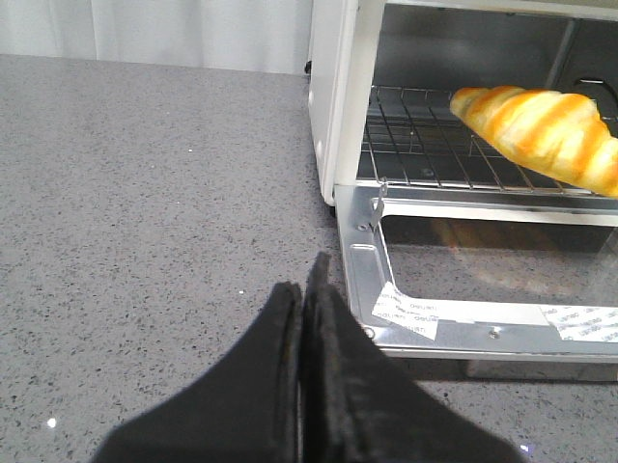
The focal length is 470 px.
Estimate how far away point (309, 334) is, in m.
0.11
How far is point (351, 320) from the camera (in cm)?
9.8
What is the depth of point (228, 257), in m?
0.37
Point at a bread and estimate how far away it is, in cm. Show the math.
Position in the image: (552, 132)
Endpoints: (528, 167), (553, 91)
Apparent size = √((553 − 528)² + (167 − 91)²) = 80 px
True size ≈ 6.3 cm
Depth = focal length × true size / apparent size = 470 × 6.3 / 80 = 37.0 cm
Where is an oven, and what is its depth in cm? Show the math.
Position in the image: (481, 259)
Endpoints: (321, 190), (582, 190)
Apparent size = 582 − 321 = 261 px
True size ≈ 23.1 cm
Depth = focal length × true size / apparent size = 470 × 23.1 / 261 = 41.6 cm
